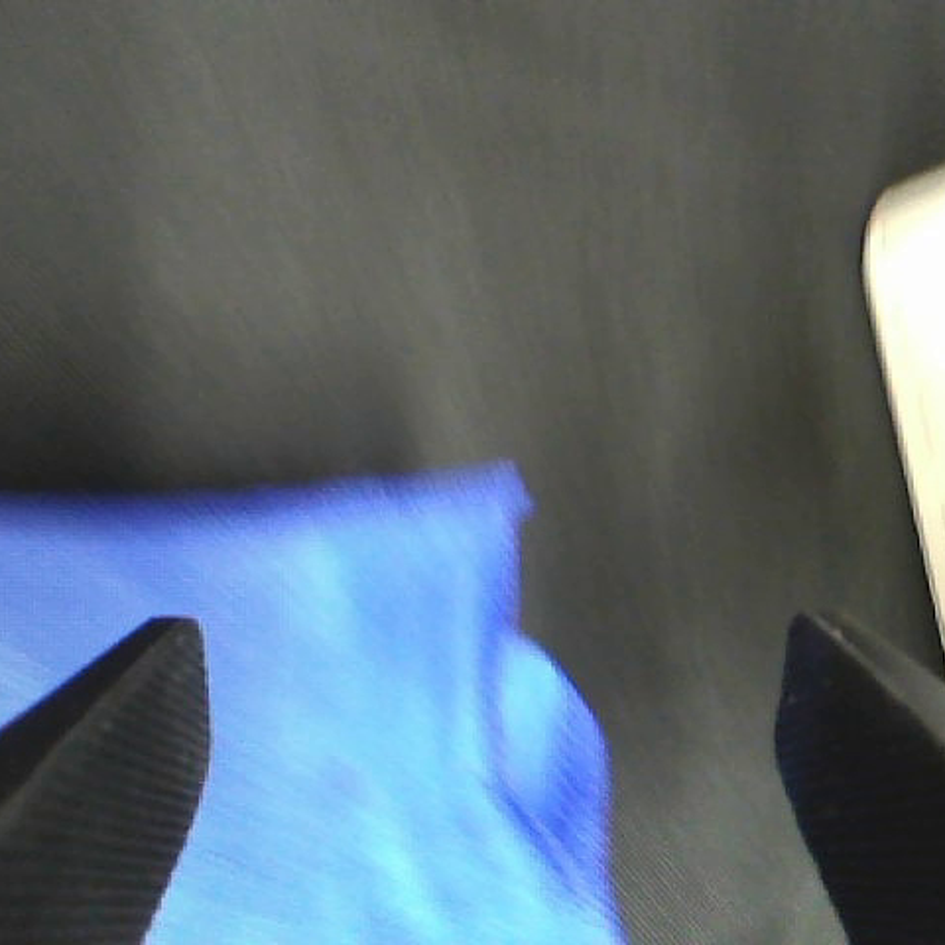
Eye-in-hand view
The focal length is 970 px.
Prompt: Euclidean distance, fingertips → the towel at pixel (323, 672)? Give it in inches. Return JSON.
Response: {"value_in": 5.4}

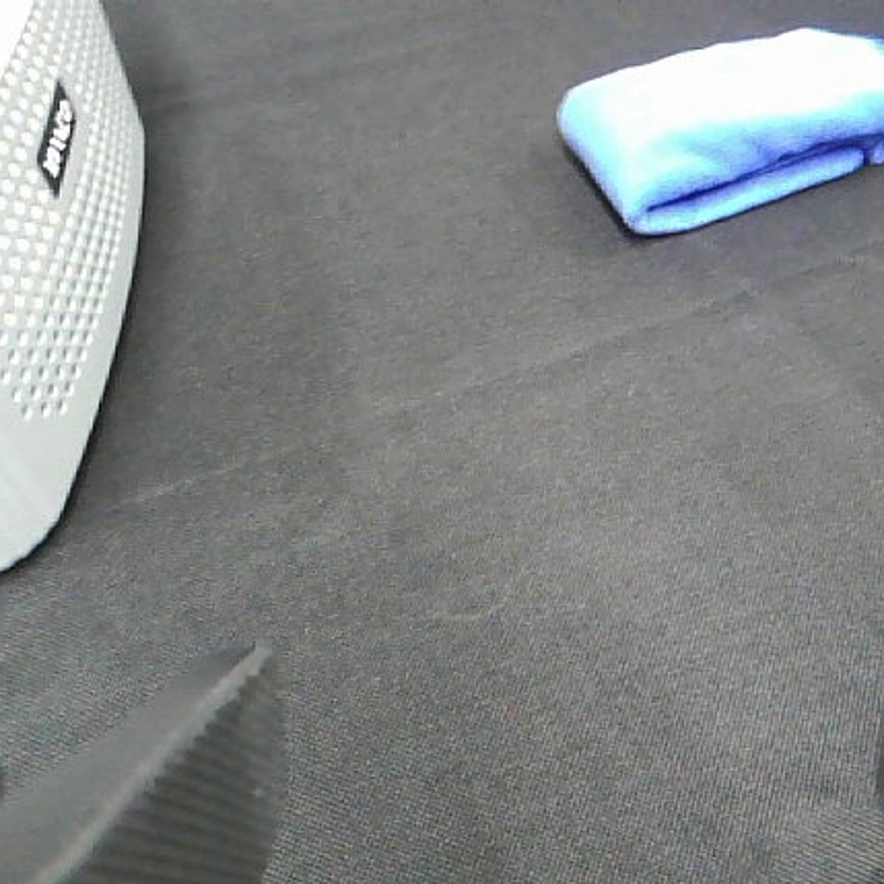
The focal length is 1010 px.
Prompt: Euclidean distance, fingertips → the perforated grey plastic basket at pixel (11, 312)? Give it in inches. Return JSON.
Response: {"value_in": 13.9}

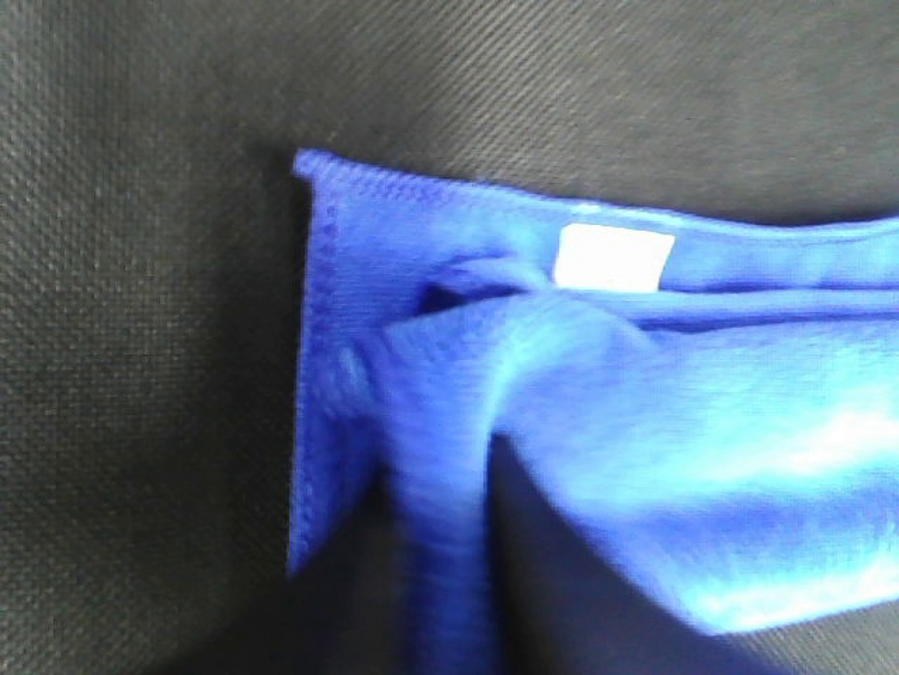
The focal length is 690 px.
Prompt: Euclidean distance, fingertips → the towel at pixel (590, 408)? Give it in inches. Return JSON.
Response: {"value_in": 1.4}

